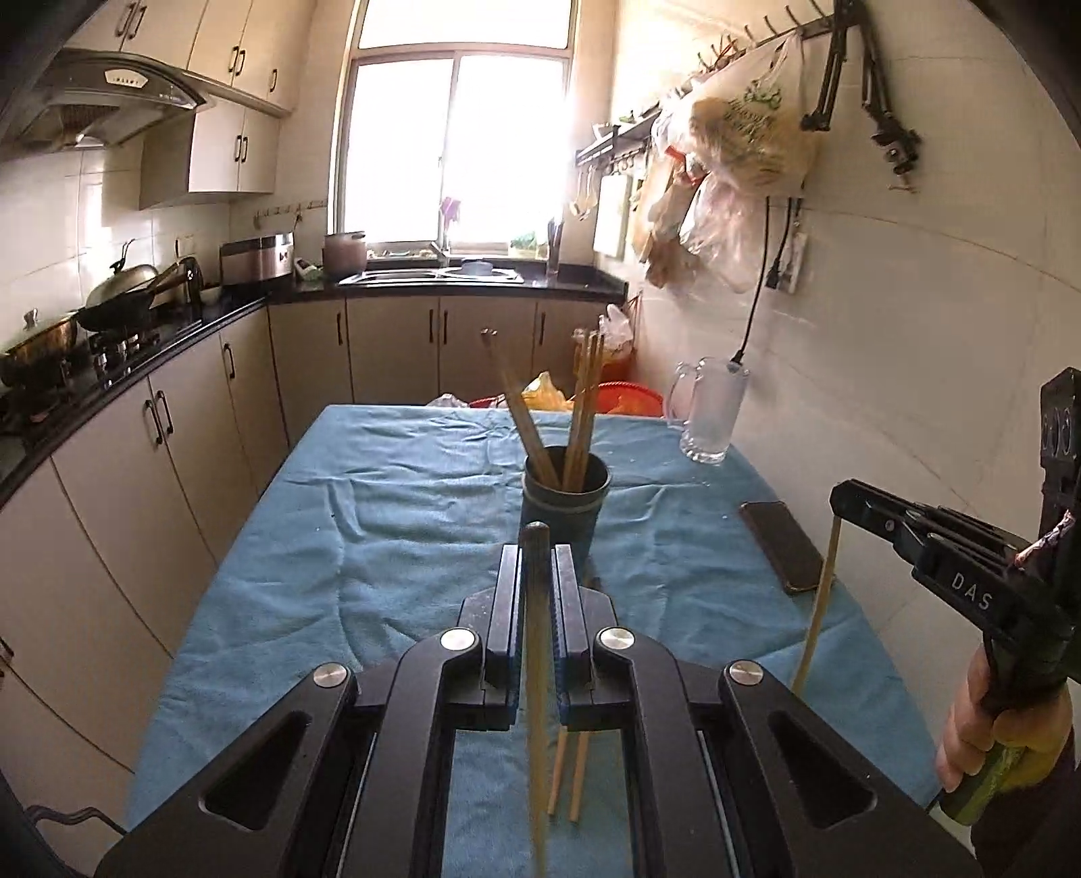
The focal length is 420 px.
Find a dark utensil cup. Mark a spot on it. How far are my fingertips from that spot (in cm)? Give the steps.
Where the fingertips would meet: at (537, 557), depth ≈ 13.1 cm
Dark utensil cup: at (568, 517), depth ≈ 36.1 cm
Ahead = object depth - fingertip depth = 36.1 - 13.1 = 23.0 cm
Right of the fingertips ≈ 2.7 cm
Down from the fingertips ≈ 2.4 cm
Distance = √(ahead² + right² + down²) = √(23.0² + 2.7² + 2.4²) = 23.3 cm
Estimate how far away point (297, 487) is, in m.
0.459
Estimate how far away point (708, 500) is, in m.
0.532
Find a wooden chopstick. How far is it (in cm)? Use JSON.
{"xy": [546, 473], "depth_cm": 39.2}
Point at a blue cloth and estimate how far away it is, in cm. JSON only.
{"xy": [388, 517], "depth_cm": 44.0}
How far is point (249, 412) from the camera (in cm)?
128.8
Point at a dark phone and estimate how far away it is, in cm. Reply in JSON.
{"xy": [790, 550], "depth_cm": 43.5}
